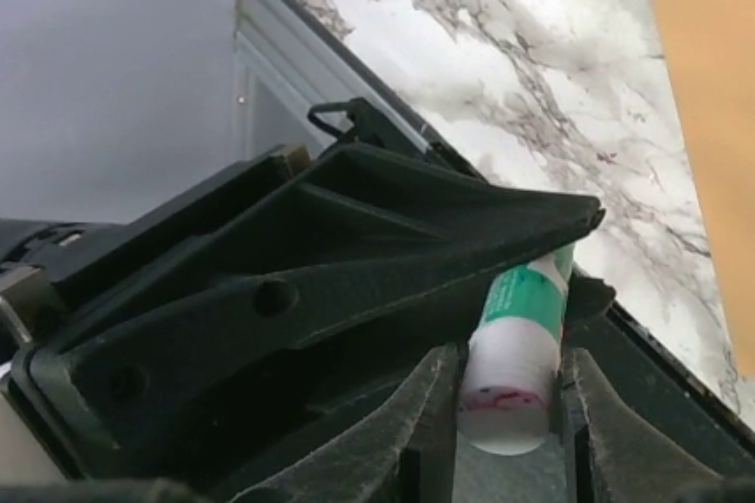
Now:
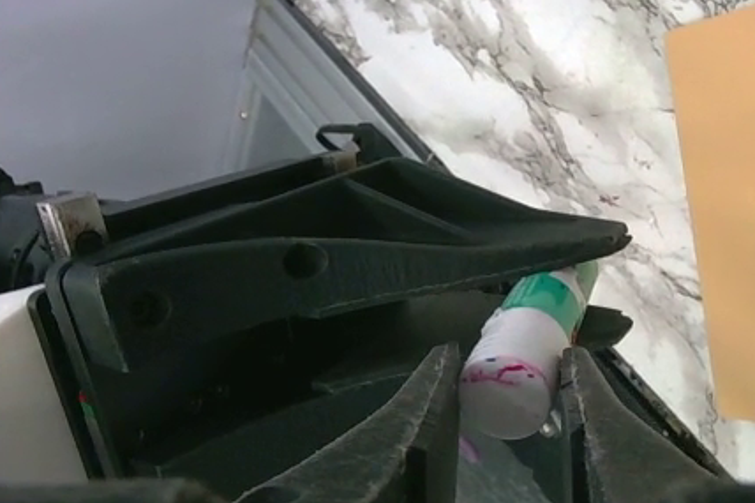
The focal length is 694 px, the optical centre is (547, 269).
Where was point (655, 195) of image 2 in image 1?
[653, 148]
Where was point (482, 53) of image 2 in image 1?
[462, 14]
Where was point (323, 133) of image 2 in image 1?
[315, 113]
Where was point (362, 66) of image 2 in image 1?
[347, 38]
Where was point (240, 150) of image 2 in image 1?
[244, 136]
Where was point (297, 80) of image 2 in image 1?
[286, 59]
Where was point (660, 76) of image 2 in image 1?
[646, 21]
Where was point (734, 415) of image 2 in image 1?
out of view
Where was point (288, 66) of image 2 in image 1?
[276, 45]
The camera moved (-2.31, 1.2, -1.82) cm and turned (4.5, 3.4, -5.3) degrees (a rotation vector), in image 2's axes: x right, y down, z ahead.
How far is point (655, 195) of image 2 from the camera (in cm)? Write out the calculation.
In image 1: (653, 148)
Lens distortion: small
Without the rotation = (653, 148) rotated by (-4.5, -3.4, 5.3) degrees = (618, 212)
Disparity in x = 618 − 655 = -37 px
Pixels from centre = 618 − 547 = 71 px
Depth = (focal length × move right − pixels from centre × move ahead) / disparity = (694 × (-2.31) − 71 × (-1.82)) / (-37) = (-1603.14 − (-129.22)) / (-37) = -1473.92 / (-37) = 39.8 cm
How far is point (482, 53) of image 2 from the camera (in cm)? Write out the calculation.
In image 1: (462, 14)
Lens distortion: small
Without the rotation = (462, 14) rotated by (-4.5, -3.4, 5.3) degrees = (444, 64)
Disparity in x = 444 − 482 = -38 px
Pixels from centre = 444 − 547 = -103 px
Depth = (focal length × move right − pixels from centre × move ahead) / disparity = (694 × (-2.31) − (-103) × (-1.82)) / (-38) = (-1603.14 − 187.46) / (-38) = -1790.6 / (-38) = 47.1 cm
